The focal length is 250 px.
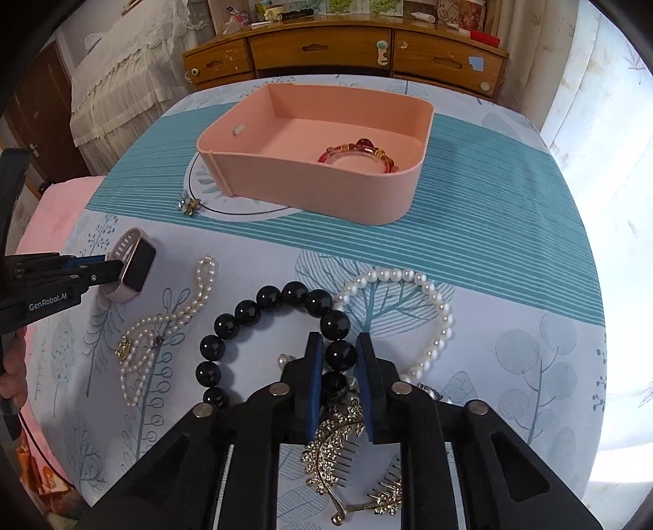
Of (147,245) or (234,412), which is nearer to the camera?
(234,412)

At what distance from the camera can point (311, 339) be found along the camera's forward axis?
11.2cm

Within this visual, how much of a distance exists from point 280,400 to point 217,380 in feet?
0.242

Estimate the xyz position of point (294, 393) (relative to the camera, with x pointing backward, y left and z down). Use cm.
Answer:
(-7.7, 1.4, 3.8)

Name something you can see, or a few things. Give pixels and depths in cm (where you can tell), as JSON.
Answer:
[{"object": "long pearl strand", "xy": [176, 314]}, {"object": "pearl bracelet", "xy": [433, 294]}, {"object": "watch", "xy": [139, 269], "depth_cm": 15.2}, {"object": "gold hair comb", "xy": [335, 440], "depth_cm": 10.9}, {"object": "red bracelet", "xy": [355, 157]}, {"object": "black bead bracelet", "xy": [249, 314]}]

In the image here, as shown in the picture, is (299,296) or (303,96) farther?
(303,96)

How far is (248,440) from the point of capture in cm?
5.5

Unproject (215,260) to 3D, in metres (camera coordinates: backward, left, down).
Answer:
(-0.165, 0.087, -0.015)

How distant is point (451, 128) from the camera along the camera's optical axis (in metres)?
0.224

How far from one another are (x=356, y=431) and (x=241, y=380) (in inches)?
2.77

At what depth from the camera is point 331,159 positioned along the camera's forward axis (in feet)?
0.638

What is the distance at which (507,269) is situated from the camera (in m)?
0.148

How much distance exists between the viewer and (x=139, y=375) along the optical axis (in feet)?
0.425

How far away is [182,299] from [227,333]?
0.054m

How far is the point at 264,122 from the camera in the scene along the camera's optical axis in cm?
22.2

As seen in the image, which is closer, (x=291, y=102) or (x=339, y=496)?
(x=339, y=496)

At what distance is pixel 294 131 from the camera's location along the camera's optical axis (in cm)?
22.5

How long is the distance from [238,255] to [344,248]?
7.4cm
